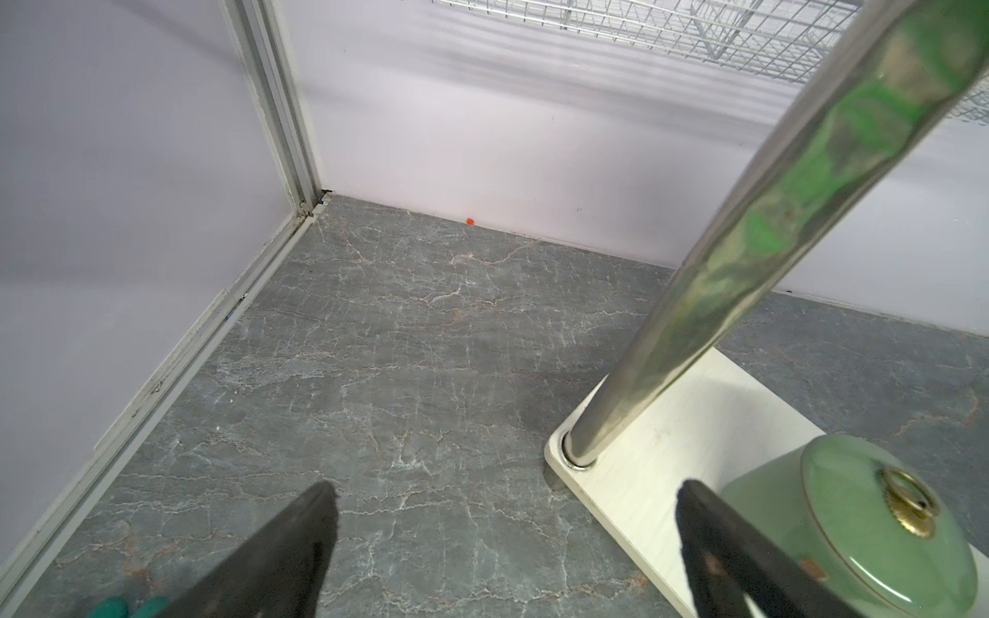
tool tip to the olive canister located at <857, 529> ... 7.8 in
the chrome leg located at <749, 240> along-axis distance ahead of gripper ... 1.8 in
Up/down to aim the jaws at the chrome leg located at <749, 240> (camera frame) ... up
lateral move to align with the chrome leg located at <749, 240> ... 3.2 in to the right
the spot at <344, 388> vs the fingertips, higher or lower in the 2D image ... higher
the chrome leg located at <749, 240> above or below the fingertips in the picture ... above
